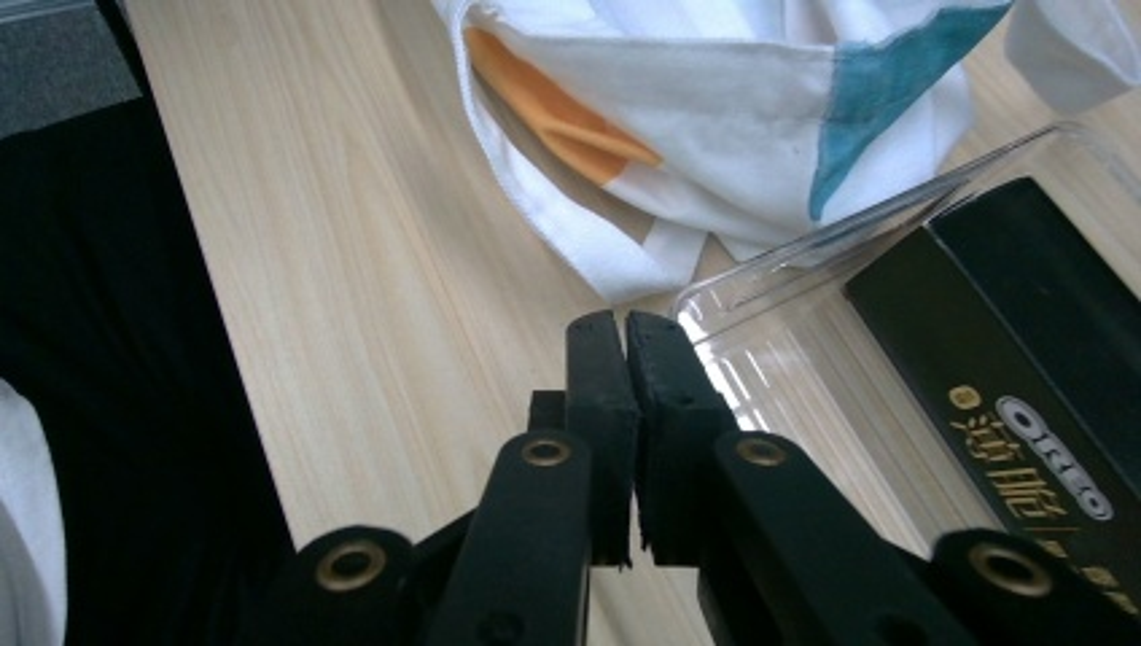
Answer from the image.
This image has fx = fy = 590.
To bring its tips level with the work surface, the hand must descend 10.6 centimetres.
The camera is 21.2 centimetres above the work surface.
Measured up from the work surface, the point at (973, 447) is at 1.8 centimetres.
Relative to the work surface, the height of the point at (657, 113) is 5.9 centimetres.
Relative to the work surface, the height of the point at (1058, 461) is 4.7 centimetres.
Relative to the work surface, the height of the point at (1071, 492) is 4.4 centimetres.
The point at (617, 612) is 0.0 centimetres above the work surface.
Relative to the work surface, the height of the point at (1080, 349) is 6.2 centimetres.
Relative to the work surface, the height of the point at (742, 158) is 5.9 centimetres.
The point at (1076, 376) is 6.2 centimetres above the work surface.
